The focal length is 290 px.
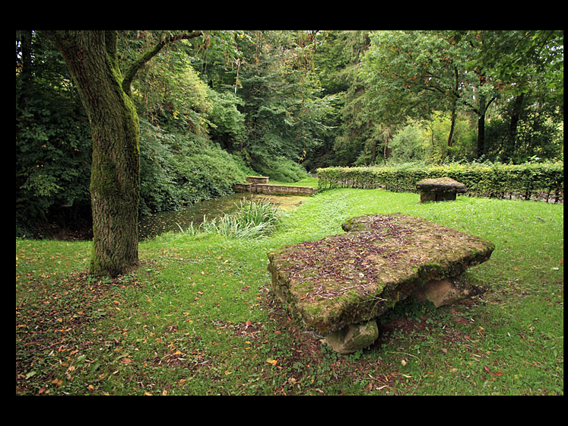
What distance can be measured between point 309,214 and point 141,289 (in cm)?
725

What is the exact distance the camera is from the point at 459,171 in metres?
9.63

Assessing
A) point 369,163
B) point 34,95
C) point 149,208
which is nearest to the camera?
point 34,95

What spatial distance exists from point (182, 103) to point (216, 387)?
32.5 ft

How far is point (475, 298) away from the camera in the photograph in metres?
3.33

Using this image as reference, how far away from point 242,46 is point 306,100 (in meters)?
5.37

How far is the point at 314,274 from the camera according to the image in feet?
9.38

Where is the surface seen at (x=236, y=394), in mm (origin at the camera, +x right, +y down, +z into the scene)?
(-386, 1468, 2362)

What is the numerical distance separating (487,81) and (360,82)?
1153 centimetres

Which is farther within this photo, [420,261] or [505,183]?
[505,183]

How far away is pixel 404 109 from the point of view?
1526 cm

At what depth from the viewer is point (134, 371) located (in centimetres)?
252

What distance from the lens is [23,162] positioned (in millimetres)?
6814

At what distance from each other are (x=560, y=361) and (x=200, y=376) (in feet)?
9.99

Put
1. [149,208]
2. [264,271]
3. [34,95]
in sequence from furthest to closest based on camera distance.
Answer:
[149,208], [34,95], [264,271]

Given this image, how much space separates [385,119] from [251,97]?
9.96m

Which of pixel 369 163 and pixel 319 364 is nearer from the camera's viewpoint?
pixel 319 364

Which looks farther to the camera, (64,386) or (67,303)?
(67,303)

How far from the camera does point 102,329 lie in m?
3.01

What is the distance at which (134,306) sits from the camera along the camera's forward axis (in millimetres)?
3432

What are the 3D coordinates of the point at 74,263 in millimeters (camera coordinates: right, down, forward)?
(-3236, 781, 4555)

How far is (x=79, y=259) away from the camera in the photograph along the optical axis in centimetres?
476

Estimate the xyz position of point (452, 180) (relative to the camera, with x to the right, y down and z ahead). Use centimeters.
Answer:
(507, -97, 867)
